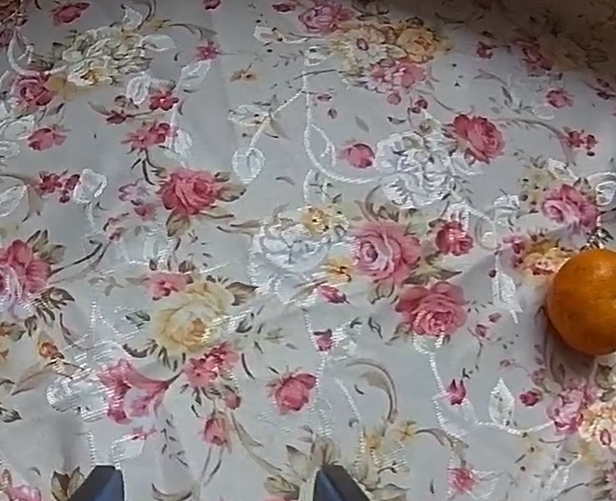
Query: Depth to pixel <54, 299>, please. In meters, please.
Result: Its depth is about 0.249 m.
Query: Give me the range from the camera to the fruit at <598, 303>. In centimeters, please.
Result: The fruit at <598, 303> sits about 25.2 cm away.
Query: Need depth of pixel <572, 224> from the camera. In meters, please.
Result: Roughly 0.297 m from the viewpoint.
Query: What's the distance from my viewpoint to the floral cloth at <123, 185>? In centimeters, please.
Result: It's roughly 27.0 cm from the lens.
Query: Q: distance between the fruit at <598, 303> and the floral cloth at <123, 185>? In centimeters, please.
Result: It's about 19.7 cm.
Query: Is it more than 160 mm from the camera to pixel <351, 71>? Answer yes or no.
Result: yes
